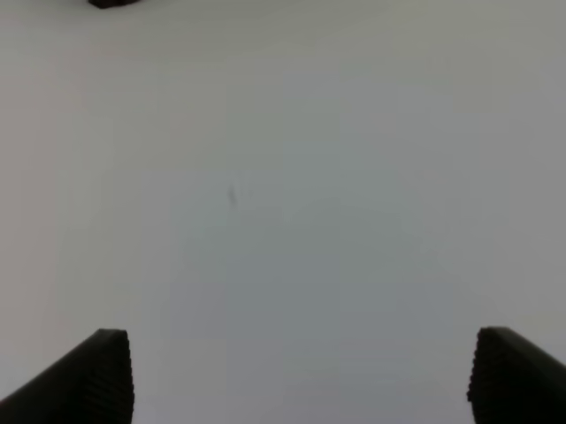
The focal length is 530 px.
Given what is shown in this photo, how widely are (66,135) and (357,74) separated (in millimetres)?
216

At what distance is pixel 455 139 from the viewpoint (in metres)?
0.39

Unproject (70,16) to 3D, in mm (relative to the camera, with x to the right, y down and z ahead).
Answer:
(-168, -153, 416)

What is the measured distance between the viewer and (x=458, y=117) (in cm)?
39.7

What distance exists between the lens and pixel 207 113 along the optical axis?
39.0 cm

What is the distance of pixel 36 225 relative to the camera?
13.94 inches

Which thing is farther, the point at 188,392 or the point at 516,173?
the point at 516,173

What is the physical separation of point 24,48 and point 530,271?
15.47 inches

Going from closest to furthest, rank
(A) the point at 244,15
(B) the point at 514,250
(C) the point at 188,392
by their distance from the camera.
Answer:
(C) the point at 188,392
(B) the point at 514,250
(A) the point at 244,15

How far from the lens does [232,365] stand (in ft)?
1.06

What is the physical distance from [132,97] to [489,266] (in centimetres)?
27.5

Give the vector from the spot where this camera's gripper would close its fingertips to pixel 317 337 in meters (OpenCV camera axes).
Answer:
(0.014, 0.045, 0.206)

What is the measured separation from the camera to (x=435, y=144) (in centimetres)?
38.7

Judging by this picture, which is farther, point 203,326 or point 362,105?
point 362,105

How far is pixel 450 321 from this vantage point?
338 mm

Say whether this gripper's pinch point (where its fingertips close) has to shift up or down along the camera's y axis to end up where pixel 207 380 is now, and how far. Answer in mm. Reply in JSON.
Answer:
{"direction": "down", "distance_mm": 67}

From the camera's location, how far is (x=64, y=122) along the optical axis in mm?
383

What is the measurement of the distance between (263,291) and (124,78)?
192 millimetres

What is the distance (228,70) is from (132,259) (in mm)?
159

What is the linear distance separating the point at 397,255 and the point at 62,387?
282 mm

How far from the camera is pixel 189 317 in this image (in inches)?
13.13

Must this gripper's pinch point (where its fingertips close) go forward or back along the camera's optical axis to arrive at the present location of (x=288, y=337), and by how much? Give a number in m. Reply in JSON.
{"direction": "forward", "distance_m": 0.206}

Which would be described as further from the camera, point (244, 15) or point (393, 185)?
point (244, 15)

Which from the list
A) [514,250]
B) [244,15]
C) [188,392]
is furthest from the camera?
[244,15]

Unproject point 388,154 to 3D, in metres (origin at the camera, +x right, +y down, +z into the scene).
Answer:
(0.071, -0.044, 0.383)

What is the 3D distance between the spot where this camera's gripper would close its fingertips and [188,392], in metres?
0.21

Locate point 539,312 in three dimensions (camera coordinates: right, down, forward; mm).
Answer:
(158, 61, 342)
